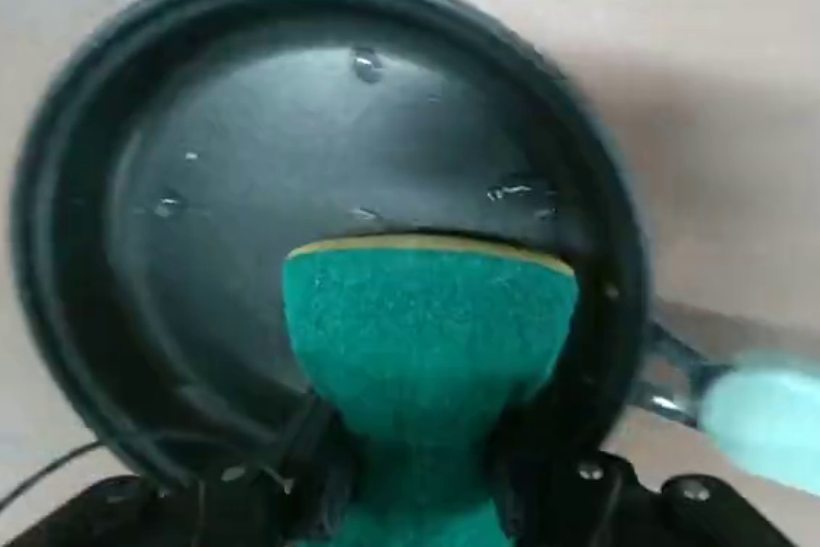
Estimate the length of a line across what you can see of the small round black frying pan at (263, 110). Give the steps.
True size ≈ 15.3 cm
Opposite edges: (14, 213), (629, 195)
Size in the image = sqrt((629 - 14)^2 + (213 - 195)^2) = 615 px
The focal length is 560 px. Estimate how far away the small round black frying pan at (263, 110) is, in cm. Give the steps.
Distance = focal length * true size / size in the image = 560 * 15.3 / 615 = 13.9 cm
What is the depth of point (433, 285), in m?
0.12
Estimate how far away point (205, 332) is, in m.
0.17
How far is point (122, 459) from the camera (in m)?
0.16
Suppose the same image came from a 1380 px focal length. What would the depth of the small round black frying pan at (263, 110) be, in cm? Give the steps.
Distance = focal length * true size / size in the image = 1380 * 15.3 / 615 = 34.3 cm
